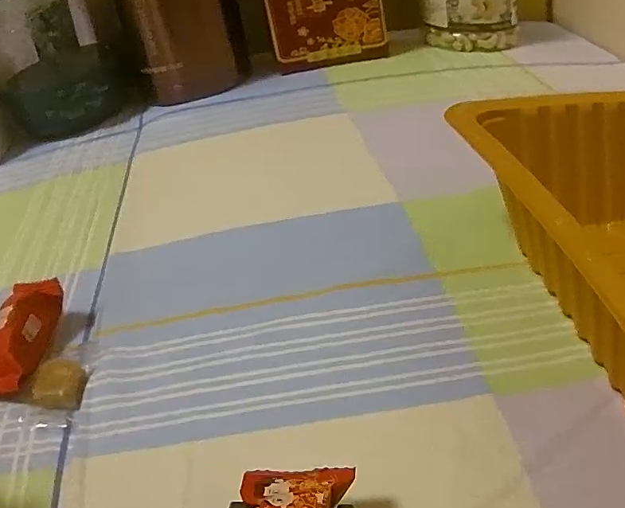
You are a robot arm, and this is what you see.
Depth estimate for pixel (212,55), please. I need it in mm. 517 millimeters from the camera.
Depth estimate for pixel (345,248), please. I need it in mm. 300 millimeters from the camera.
Depth estimate for pixel (133,410), please. I need it in mm. 229 millimeters from the camera.
Depth estimate for pixel (366,274), please. I need it in mm. 281 millimeters from the camera.
Depth estimate for pixel (167,435), please. I need it in mm. 215 millimeters from the camera.
Depth estimate for pixel (418,91), please. I need it in mm. 470 millimeters from the camera.
Estimate the camera's range to pixel (501,410). I need it in mm. That's 203 millimeters.
